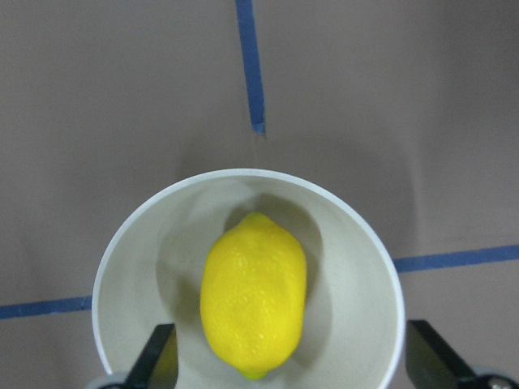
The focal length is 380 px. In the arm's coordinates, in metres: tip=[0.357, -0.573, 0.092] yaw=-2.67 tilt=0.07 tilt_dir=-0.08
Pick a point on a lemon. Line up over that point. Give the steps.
Lemon: pixel (253, 304)
Going straight down, the gripper lands at: (288, 302)
Offset right in the picture ≈ -0.018 m
Offset up in the picture ≈ 0.000 m
Picture right, in the arm's axes = (cos(yaw), sin(yaw)) = (cos(-2.67), sin(-2.67)) = (-0.891, -0.454)
Picture up, in the arm's axes = (-sin(yaw), cos(yaw)) = (0.454, -0.891)
Move = offset right · picture right + offset up · picture up = -0.018 · (-0.891, -0.454) + 0.000 · (0.454, -0.891) = (0.016, 0.008) m
New position = tip + move = (0.357, -0.573) + (0.016, 0.008) = (0.373, -0.565) m
Length of the move = √(0.016² + 0.008²) = 0.018 m
Lined up before moving (within 0.02 m)? 0.018 < 0.02, so yes
